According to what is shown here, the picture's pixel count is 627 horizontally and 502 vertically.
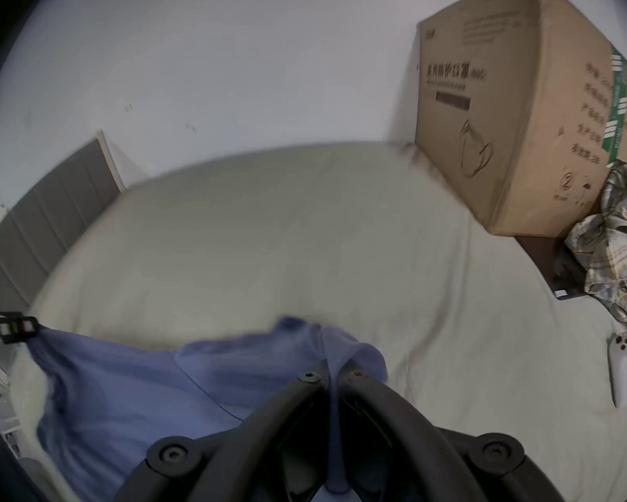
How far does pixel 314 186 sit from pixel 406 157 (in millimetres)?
354

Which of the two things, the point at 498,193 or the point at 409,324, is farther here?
the point at 498,193

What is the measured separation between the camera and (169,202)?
23.65 inches

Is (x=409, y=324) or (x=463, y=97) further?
(x=463, y=97)

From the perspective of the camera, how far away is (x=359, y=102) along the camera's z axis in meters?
0.721

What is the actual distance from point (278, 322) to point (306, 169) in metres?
0.468

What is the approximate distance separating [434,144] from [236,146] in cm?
76.6

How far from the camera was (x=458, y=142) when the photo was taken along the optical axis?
1.445 ft

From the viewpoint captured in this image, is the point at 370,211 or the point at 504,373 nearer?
the point at 504,373

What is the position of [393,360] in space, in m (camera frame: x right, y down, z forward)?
(0.083, 0.116, 0.209)

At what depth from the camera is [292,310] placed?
27.4 centimetres

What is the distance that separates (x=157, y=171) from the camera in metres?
0.949

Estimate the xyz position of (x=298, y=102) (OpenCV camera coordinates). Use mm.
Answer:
(-71, -561, 740)

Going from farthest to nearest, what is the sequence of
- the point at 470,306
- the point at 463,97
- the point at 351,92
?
the point at 351,92 → the point at 463,97 → the point at 470,306

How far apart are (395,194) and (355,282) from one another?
0.267 m

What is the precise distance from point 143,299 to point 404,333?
41.1 cm

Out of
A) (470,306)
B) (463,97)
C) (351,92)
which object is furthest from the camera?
(351,92)

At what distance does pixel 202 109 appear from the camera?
0.763 m

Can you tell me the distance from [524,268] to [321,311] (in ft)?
1.138

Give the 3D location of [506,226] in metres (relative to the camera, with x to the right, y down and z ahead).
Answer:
(0.364, -0.053, 0.323)

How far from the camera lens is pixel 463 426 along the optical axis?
139mm

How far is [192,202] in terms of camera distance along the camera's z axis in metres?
0.558

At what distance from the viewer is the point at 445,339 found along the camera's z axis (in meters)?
0.214
